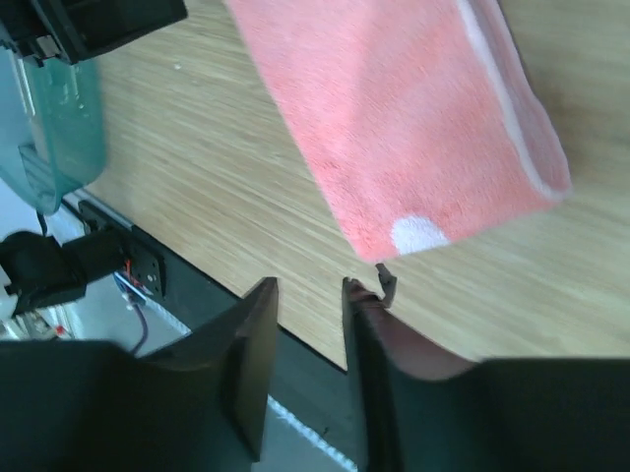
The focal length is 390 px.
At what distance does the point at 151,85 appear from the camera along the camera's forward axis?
36.3 centimetres

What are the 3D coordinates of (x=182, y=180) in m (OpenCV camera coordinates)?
(-0.136, -0.056, 0.392)

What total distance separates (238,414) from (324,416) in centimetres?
35.8

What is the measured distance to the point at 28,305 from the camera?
422 mm

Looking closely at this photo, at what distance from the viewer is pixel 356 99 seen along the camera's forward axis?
218 mm

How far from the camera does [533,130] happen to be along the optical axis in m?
0.186

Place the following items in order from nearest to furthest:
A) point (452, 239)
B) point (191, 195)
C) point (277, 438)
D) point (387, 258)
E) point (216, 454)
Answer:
point (216, 454), point (452, 239), point (387, 258), point (191, 195), point (277, 438)

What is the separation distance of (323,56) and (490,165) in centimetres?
11.1

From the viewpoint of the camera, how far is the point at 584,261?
195mm

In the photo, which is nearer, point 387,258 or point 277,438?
point 387,258

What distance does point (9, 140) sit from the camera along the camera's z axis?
1.847 feet

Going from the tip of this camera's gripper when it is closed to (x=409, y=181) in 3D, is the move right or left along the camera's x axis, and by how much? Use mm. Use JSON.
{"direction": "right", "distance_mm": 55}

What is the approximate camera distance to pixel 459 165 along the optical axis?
19.8 centimetres

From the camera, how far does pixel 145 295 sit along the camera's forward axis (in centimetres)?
54.6

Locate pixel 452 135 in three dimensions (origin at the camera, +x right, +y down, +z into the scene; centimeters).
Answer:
(6.8, -5.0, 19.3)

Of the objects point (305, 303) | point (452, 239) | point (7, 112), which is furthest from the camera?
point (7, 112)

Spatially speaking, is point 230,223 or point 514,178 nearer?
point 514,178

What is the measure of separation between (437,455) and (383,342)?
0.130 ft

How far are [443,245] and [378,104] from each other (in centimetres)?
9.5

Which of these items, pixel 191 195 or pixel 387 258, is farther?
pixel 191 195

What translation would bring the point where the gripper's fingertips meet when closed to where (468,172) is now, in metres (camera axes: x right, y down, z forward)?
(0.081, -0.050, 0.048)

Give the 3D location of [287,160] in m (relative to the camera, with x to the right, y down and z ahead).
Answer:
(-0.022, -0.057, 0.294)

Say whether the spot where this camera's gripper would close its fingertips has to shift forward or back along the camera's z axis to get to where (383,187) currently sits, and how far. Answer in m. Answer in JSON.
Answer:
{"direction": "forward", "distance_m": 0.080}

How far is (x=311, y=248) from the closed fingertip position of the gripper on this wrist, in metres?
0.165

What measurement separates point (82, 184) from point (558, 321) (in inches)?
19.87

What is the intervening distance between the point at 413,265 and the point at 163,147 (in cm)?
27.8

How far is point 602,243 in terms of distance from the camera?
0.187 m
